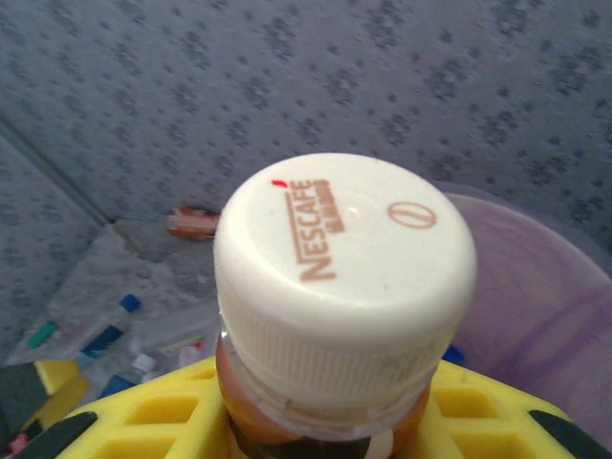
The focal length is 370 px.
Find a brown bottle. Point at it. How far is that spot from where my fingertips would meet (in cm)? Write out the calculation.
Where the fingertips would meet: at (311, 371), depth ≈ 9.3 cm
Brown bottle: at (345, 277), depth ≈ 4.6 cm
Forward = object depth − fingertip depth = 4.6 − 9.3 = -4.7 cm
Right of the fingertips ≈ 0.4 cm
Down from the fingertips ≈ -3.0 cm
Distance = √(forward² + right² + down²) = √((-4.7)² + 0.4² + (-3.0)²) = 5.6 cm
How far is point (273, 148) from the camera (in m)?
0.556
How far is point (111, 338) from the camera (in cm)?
64.6
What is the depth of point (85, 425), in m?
0.060
